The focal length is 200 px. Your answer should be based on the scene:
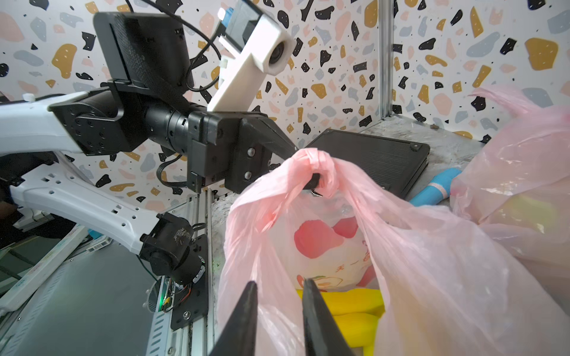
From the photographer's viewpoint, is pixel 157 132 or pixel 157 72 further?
pixel 157 132

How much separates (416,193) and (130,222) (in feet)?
1.859

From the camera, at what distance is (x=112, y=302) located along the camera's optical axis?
46.7 centimetres

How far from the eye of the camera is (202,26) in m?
0.521

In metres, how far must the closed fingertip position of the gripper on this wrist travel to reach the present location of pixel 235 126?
0.119

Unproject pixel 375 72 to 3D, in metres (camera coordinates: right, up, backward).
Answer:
(0.340, 0.346, -0.710)

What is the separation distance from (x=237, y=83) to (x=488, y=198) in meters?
0.348

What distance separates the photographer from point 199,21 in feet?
1.691

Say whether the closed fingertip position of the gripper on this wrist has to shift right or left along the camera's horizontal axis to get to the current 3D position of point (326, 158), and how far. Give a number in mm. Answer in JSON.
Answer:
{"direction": "right", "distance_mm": 29}

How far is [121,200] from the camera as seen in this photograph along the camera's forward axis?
14.08 inches

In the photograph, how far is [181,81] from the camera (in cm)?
19.3

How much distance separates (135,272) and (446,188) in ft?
2.434

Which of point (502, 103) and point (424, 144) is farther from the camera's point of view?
point (424, 144)

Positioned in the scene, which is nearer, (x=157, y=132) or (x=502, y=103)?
(x=157, y=132)

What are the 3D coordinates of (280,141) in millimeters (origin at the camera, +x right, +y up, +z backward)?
(0, 29, -171)

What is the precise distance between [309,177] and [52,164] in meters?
0.425

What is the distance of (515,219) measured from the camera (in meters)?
0.257

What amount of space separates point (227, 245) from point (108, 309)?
1.793ft

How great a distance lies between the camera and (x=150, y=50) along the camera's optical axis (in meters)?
0.171

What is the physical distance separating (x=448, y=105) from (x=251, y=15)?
0.658 metres

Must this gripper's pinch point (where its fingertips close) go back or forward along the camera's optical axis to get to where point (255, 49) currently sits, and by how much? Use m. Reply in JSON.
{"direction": "forward", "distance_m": 0.057}

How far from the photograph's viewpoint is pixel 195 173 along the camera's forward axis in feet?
0.543

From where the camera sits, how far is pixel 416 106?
66.5cm

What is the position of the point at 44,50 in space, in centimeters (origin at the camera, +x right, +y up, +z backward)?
(-53.7, 26.7, -45.1)

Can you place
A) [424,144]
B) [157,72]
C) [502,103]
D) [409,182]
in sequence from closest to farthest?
[157,72] → [502,103] → [409,182] → [424,144]

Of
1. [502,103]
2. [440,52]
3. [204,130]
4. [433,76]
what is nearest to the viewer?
[204,130]

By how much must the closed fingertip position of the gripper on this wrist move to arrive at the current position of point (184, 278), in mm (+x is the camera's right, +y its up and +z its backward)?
(-201, -146, -318)
